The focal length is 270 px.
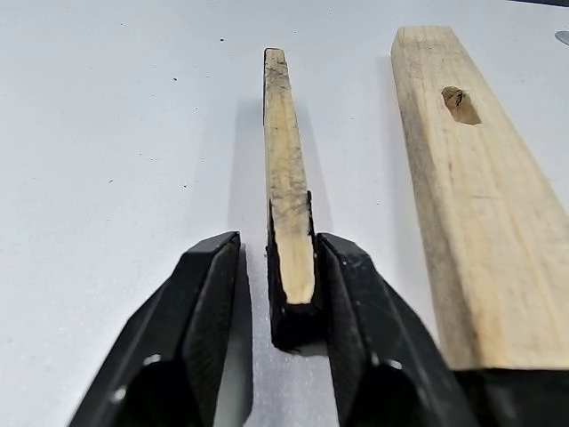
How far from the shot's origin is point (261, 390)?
0.08m

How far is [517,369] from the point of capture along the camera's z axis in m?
0.07

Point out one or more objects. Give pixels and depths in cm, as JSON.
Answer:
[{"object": "thin pale wooden crossbar", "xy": [286, 169], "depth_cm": 9.5}]

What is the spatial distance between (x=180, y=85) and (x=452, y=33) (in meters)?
0.18

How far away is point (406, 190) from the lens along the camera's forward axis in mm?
128

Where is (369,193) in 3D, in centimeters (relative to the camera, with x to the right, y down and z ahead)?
(3.9, -1.6, 12.7)

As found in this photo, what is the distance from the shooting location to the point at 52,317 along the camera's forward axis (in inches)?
3.64

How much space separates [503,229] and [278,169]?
76mm

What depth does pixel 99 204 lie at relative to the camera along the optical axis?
0.391ft

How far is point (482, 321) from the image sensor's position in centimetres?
7.0

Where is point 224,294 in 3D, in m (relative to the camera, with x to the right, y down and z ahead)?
(-0.018, 0.020, 0.080)

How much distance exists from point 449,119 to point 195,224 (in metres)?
0.12

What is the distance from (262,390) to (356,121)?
0.468 feet

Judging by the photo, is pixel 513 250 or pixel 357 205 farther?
pixel 357 205

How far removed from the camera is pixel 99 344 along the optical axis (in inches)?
3.48

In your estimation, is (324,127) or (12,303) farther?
(324,127)

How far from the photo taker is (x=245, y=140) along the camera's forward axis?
144mm

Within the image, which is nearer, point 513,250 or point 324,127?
point 513,250
